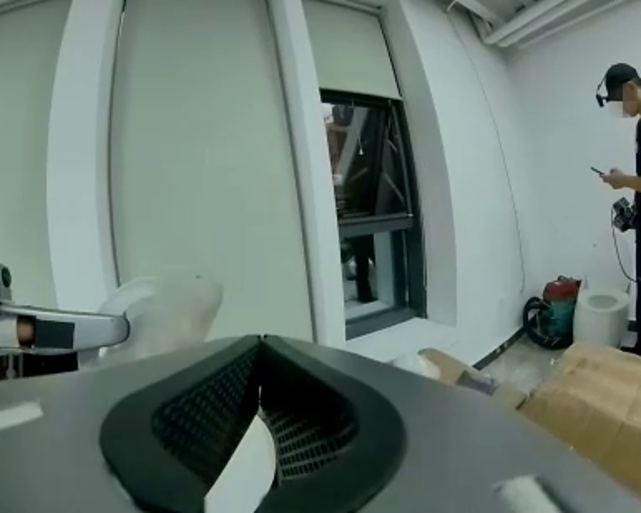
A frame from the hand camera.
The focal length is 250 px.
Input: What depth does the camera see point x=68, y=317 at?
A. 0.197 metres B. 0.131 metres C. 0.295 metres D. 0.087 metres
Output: B
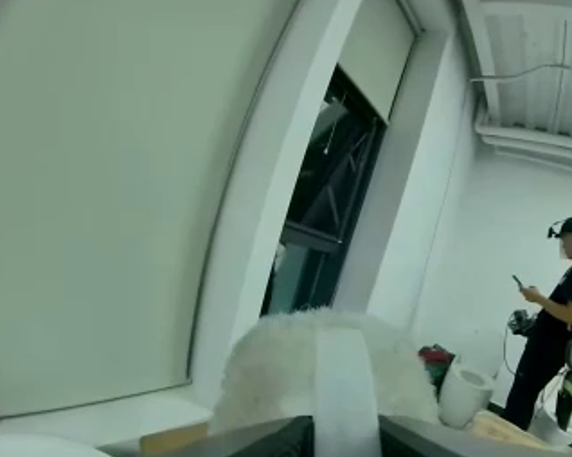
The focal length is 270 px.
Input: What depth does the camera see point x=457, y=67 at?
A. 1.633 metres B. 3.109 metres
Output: A
